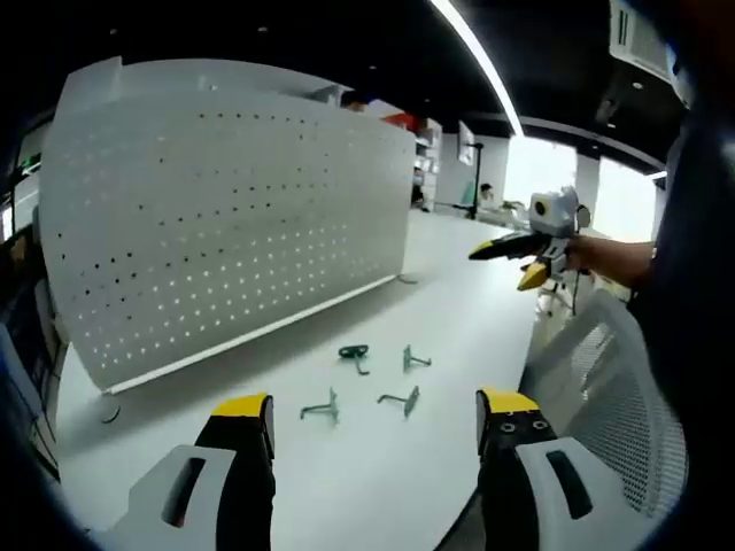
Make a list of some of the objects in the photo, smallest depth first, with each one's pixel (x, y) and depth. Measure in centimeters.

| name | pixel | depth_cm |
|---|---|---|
| green metal hook | [331, 409] | 24.6 |
| green metal hook | [408, 358] | 33.7 |
| green metal hook | [355, 352] | 34.0 |

